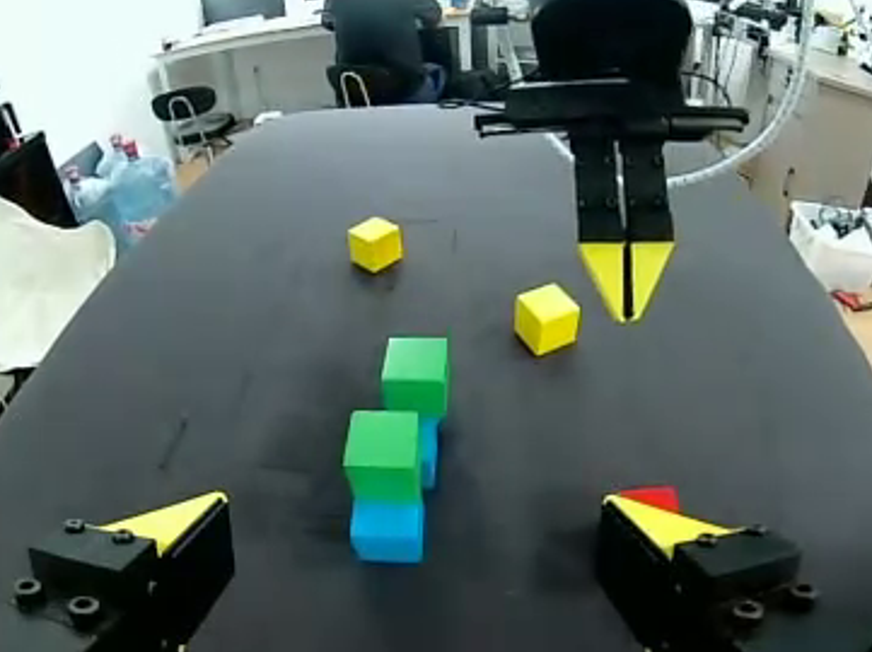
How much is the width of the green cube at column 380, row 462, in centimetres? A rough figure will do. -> 3 centimetres
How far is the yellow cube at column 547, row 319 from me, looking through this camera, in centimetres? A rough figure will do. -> 31 centimetres
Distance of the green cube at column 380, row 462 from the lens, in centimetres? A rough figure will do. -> 21 centimetres
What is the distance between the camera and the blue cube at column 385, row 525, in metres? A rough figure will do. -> 0.21 metres
